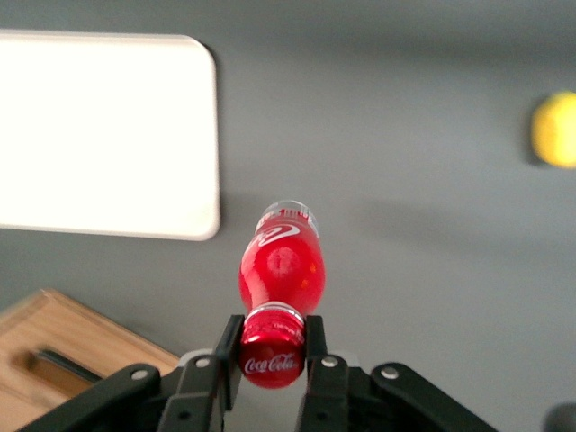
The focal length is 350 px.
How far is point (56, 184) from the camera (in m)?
0.499
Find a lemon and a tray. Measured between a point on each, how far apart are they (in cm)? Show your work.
Lemon: at (555, 129), depth ≈ 40.3 cm
Tray: at (103, 135), depth ≈ 47.2 cm
Gap across the image ≈ 56.8 cm
Depth gap = 47.2 − 40.3 = 6.9 cm
Straight-line distance = √(gap across the image² + depth gap²) = √(56.8² + 6.9²) = 57.2 cm
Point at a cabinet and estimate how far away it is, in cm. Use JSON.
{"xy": [65, 353], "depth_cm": 48.8}
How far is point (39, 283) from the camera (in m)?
0.555
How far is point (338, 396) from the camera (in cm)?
8.6
